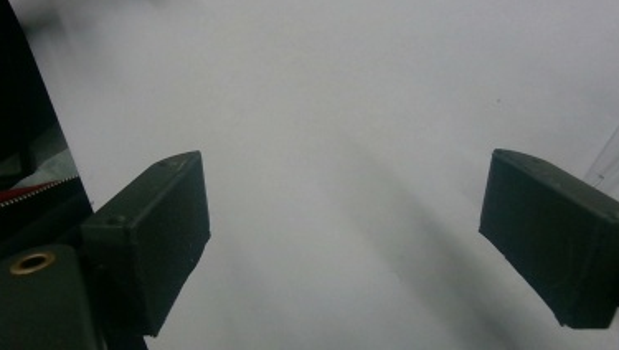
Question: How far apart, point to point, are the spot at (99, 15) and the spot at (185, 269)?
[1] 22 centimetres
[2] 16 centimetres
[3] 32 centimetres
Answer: 3

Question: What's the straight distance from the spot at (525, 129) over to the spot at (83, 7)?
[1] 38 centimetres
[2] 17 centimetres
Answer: 1

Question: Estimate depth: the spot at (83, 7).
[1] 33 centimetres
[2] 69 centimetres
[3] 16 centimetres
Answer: 1

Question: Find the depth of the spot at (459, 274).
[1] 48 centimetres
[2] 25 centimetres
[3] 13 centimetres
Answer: 3

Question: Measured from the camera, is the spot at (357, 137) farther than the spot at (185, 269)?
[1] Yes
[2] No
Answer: 1

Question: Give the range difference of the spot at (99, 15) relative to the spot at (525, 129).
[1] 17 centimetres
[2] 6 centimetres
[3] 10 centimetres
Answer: 1

